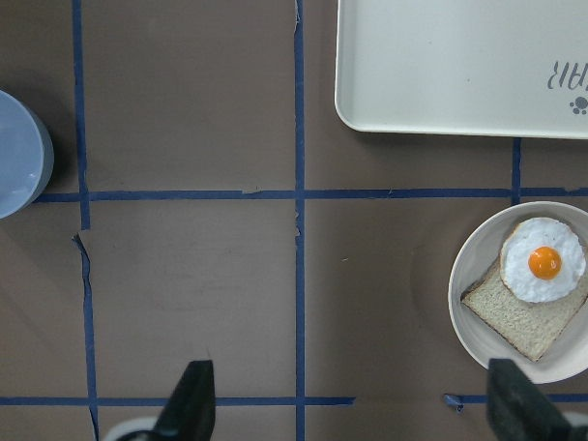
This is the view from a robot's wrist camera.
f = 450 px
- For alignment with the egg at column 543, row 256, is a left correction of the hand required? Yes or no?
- No.
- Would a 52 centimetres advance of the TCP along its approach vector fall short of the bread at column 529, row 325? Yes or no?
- No.
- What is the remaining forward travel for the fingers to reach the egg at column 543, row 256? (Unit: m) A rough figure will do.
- It's 0.31 metres.
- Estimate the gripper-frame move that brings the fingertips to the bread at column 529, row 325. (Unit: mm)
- Move the gripper 223 millimetres right, 105 millimetres down and 323 millimetres forward.
